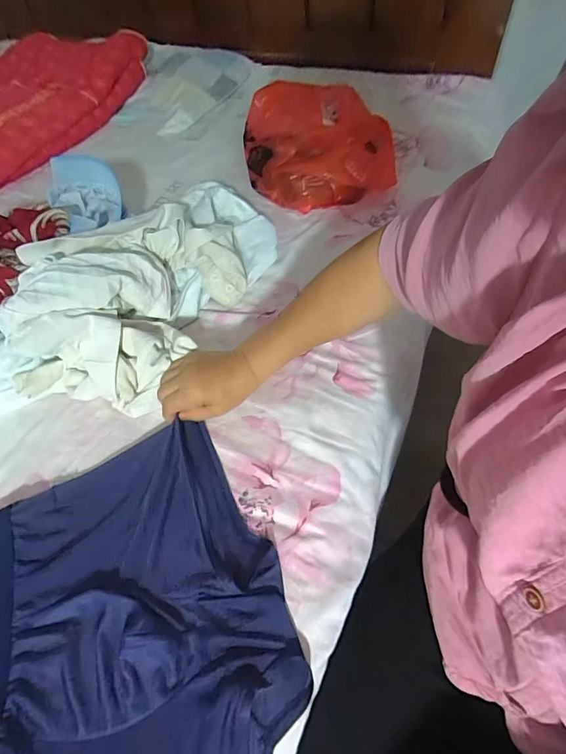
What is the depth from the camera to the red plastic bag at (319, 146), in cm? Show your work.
Edges: (244, 146), (394, 146)
True size parallel to the image plane: about 27.6 cm
Size in pixels = 394 - 244 = 150 px
Focal length: about 420 px
Distance = focal length * true size / size in pixels = 420 * 27.6 / 150 = 77.3 cm
